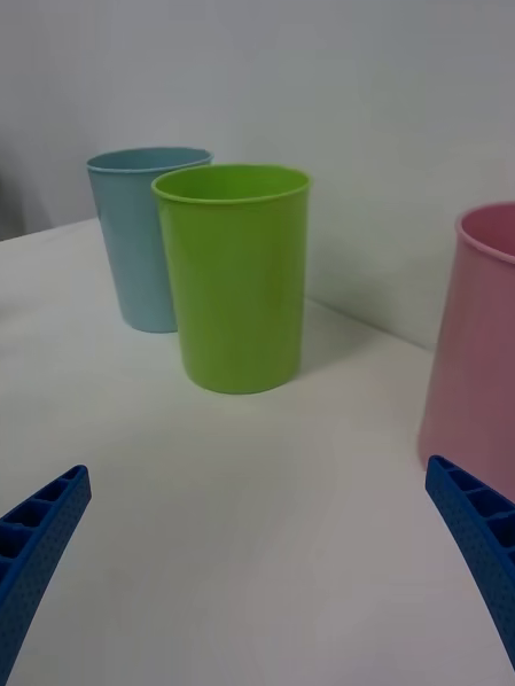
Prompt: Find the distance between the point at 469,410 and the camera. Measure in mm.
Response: 338 millimeters

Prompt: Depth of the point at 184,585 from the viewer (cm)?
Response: 32.9 centimeters

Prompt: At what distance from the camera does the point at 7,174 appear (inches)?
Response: 62.9 inches

